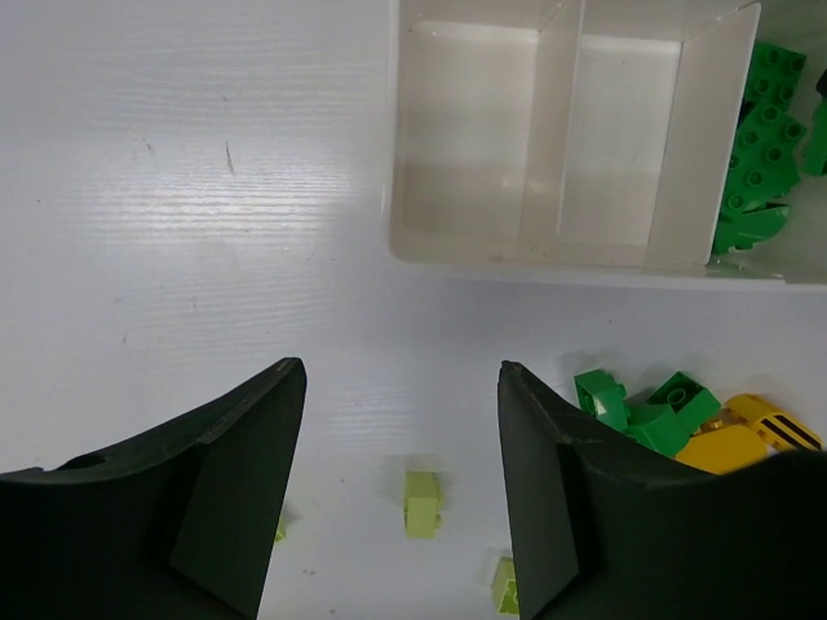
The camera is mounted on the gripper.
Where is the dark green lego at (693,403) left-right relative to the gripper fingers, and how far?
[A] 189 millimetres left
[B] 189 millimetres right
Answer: [B]
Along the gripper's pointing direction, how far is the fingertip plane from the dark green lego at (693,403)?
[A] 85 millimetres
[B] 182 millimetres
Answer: [A]
